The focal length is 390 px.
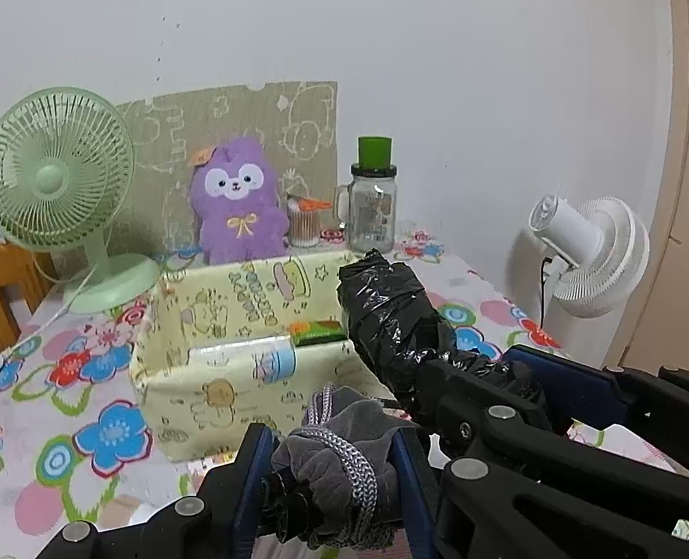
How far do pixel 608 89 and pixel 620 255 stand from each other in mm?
523

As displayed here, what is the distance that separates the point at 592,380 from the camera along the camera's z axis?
105mm

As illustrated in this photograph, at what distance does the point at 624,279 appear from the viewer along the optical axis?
62.5cm

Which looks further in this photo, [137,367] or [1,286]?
[1,286]

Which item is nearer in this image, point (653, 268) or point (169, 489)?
point (169, 489)

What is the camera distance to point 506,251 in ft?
2.948

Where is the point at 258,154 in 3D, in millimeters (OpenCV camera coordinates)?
(-140, -211, 608)

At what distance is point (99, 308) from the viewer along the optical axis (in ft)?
1.565

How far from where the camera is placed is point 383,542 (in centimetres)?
9.5

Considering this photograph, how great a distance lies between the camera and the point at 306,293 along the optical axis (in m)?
0.391

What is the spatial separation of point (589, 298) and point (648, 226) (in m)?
0.728

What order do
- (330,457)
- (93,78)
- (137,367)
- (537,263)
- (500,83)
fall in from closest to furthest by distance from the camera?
(330,457) → (137,367) → (93,78) → (500,83) → (537,263)

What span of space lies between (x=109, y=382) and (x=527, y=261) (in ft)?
3.127

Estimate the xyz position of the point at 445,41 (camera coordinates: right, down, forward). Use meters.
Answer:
(0.199, -0.476, 0.636)

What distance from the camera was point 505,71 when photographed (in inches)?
27.30

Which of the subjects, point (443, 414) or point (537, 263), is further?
point (537, 263)

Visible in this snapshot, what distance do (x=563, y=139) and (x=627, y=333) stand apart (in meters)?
0.773

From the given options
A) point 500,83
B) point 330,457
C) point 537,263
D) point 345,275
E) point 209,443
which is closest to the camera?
point 330,457

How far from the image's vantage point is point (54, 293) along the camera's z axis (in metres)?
0.531

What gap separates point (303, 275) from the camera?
0.384 m

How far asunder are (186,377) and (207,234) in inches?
14.67

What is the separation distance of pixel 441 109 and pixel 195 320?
61.1cm

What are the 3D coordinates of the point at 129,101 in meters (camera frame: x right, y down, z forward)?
(-0.351, -0.316, 0.527)
